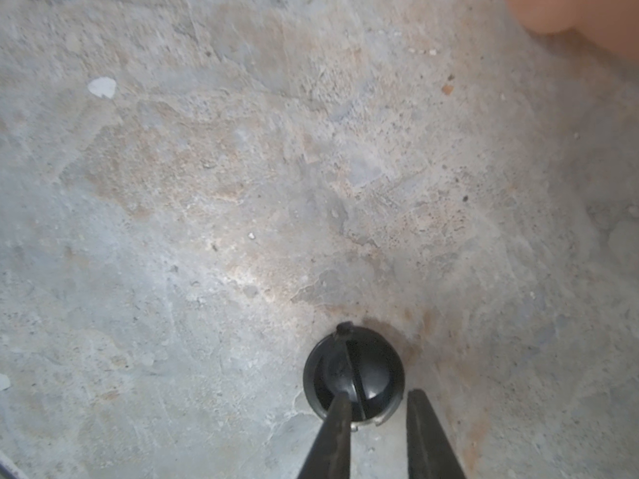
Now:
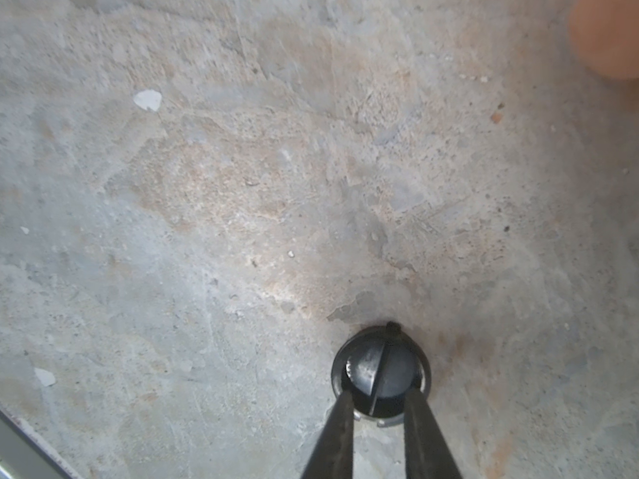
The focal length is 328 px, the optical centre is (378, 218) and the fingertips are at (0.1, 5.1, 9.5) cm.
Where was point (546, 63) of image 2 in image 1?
[491, 34]
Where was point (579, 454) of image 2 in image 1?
[555, 428]
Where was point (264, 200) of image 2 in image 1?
[222, 182]
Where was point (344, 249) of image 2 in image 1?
[305, 228]
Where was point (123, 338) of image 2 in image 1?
[81, 334]
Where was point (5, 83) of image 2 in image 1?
out of view
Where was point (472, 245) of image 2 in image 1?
[432, 217]
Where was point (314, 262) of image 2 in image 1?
[275, 243]
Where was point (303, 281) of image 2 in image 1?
[265, 263]
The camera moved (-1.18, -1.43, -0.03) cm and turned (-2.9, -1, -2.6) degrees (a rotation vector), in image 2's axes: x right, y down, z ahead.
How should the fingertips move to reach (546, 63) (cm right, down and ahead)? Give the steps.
Match in image 1: (491, 34)
Lens distortion: small
With the camera's turn undone = (491, 34) rotated by (2.9, 1, 2.6) degrees = (510, 16)
Disparity in y = 16 - 63 = -47 px
Pixels from centre = 16 - 218 = -202 px
Depth = (focal length × move down - pixels from centre × move ahead) / disparity = (328 × (-1.43) - (-202) × (-0.03)) / (-47) = (-469.04 - 6.06) / (-47) = -475.1 / (-47) = 10.1 cm
Right of the camera ≈ 5.2 cm
Down from the camera ≈ -4.5 cm
Offset = (right, down, depth) - fingertips = (5.2, -4.5, 10.1) - (0.1, 5.1, 9.5) = (5.1, -9.6, 0.6) cm
Between the fingers? no
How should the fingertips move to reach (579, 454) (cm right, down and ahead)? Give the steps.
Match in image 1: (555, 428)
Lens distortion: small
With the camera's turn undone = (555, 428) rotated by (2.9, 1, 2.6) degrees = (548, 415)
Disparity in y = 415 - 454 = -39 px
Pixels from centre = 415 - 218 = 197 px
Depth = (focal length × move down - pixels from centre × move ahead) / disparity = (328 × (-1.43) - 197 × (-0.03)) / (-39) = (-469.04 - (-5.91)) / (-39) = -463.13 / (-39) = 11.9 cm
Right of the camera ≈ 7.3 cm
Down from the camera ≈ 8.0 cm
Offset = (right, down, depth) - fingertips = (7.3, 8.0, 11.9) - (0.1, 5.1, 9.5) = (7.2, 2.9, 2.4) cm
Between the fingers? no
